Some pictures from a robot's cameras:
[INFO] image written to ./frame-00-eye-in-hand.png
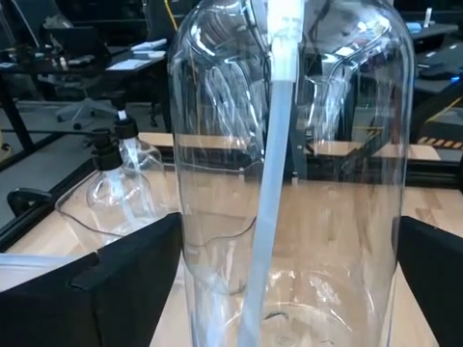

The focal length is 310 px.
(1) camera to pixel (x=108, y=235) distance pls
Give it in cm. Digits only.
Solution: 40
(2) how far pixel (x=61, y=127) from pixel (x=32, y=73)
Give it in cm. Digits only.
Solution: 136
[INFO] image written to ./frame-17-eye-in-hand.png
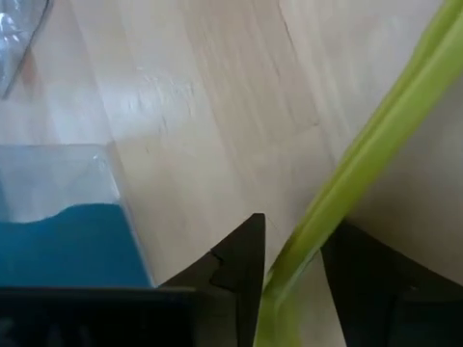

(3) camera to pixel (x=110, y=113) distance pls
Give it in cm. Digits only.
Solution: 17
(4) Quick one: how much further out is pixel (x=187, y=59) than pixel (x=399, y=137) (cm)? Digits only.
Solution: 5
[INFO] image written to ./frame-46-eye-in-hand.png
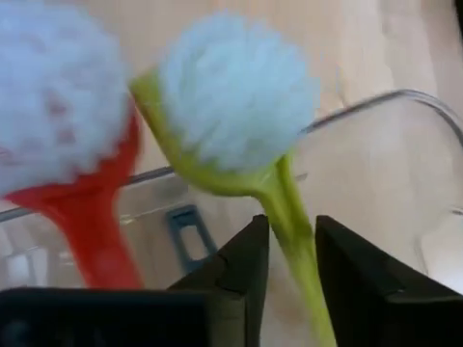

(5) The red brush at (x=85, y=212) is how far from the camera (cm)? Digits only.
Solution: 9
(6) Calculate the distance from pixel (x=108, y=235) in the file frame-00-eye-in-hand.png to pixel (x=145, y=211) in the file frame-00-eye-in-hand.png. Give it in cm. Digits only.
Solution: 5
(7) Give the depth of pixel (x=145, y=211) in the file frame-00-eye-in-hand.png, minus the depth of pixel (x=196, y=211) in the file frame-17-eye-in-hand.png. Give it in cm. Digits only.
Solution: 29
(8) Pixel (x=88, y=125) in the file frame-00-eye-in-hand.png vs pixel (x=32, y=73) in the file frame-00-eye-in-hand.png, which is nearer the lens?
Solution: pixel (x=32, y=73) in the file frame-00-eye-in-hand.png
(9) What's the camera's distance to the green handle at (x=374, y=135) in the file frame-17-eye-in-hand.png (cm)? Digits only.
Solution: 8
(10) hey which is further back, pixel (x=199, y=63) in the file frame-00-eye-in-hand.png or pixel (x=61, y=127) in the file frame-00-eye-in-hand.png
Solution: pixel (x=61, y=127) in the file frame-00-eye-in-hand.png
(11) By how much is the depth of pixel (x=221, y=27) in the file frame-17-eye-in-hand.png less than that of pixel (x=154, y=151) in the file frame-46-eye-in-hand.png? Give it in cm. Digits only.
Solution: 6
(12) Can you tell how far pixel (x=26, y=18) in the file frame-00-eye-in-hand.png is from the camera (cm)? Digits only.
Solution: 293
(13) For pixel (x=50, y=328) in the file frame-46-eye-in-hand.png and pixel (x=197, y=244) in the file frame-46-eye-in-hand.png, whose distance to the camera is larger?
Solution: pixel (x=197, y=244) in the file frame-46-eye-in-hand.png
